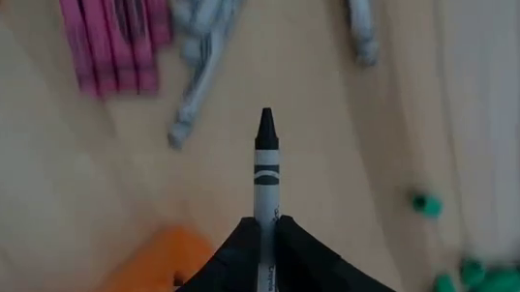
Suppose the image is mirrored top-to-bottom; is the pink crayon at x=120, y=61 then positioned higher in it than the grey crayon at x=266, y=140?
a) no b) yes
a

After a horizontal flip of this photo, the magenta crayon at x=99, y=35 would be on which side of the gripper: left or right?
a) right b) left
a

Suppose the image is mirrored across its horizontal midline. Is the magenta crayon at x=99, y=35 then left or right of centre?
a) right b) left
b

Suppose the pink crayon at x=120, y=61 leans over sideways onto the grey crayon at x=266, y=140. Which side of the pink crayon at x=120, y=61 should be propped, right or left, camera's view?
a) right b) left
a

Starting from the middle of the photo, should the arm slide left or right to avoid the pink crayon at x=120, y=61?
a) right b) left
a

